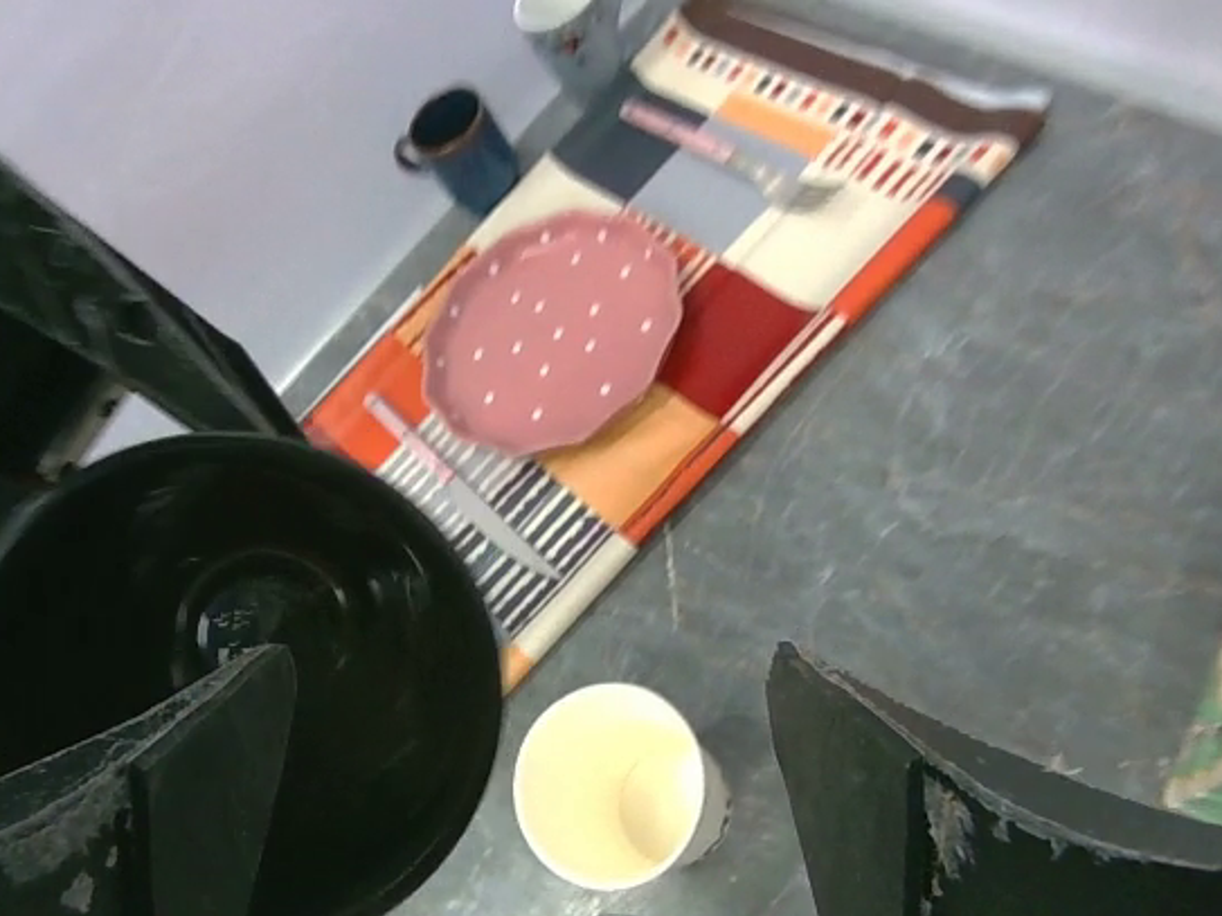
<question>Give your best guess for how wide the dotted pink plate is. Give it in inches. A rough figure will do. Return JSON.</question>
<answer>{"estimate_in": 8}</answer>
<question>For my lab report, what is the width of the black cup at (x=453, y=140)? Give it in inches. A rough figure will do. Return JSON.</question>
<answer>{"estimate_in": 3}</answer>
<question>From the camera, how far is the placemat at (x=914, y=140)? Give it in inches. A rough figure will do. Return JSON.</question>
<answer>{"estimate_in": 22}</answer>
<question>please estimate depth for the dotted pink plate
Give it in inches. A rough figure will do. Return JSON.</question>
<answer>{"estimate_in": 24}</answer>
